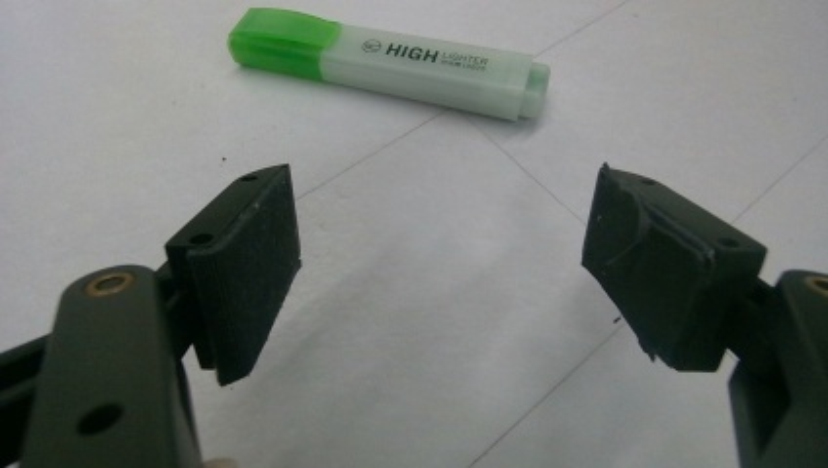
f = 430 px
<question>Which way does the green cap at (x=280, y=38) travel if it's shoved inward, toward the photo's middle, right or left?</question>
<answer>Right</answer>
<question>Suppose the green cap at (x=280, y=38) gets nudged to the left in the picture; would it end up more centred?</question>
<answer>No</answer>
